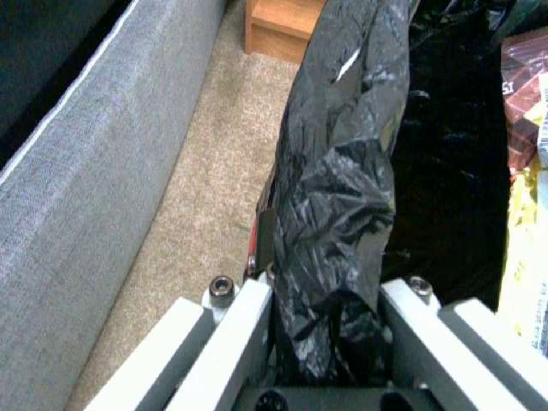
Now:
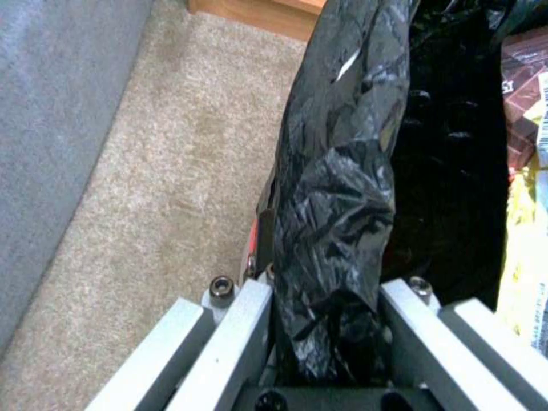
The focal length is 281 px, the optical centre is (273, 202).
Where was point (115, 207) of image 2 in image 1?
[183, 224]
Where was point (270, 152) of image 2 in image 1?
hidden
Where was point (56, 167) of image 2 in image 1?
[143, 188]
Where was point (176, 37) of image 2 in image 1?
[233, 75]
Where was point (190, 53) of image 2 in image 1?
[246, 90]
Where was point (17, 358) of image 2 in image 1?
[105, 347]
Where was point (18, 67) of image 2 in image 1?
[130, 108]
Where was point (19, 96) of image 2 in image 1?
[128, 130]
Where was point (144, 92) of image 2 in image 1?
[206, 123]
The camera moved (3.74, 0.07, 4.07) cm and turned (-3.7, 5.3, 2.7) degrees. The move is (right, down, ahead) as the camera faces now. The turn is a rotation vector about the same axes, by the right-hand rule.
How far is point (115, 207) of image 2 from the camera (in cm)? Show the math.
In image 1: (183, 224)
Lens distortion: small
With the camera's turn undone = (183, 224) rotated by (3.7, -5.3, -2.7) degrees = (155, 211)
Parallax in x = 155 - 115 = 40 px
Pixels from centre = 155 - 273 = -118 px
Depth = (focal length · move right - pixels from centre · move ahead) / parallax = (281 · 3.74 - (-118) · 4.07) / 40 = (1050.94 - (-480.26)) / 40 = 1531.2 / 40 = 38.3 cm
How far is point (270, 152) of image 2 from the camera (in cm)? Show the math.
In image 1: hidden, so can't triangulate
Estimated depth ≈ 47.5 cm
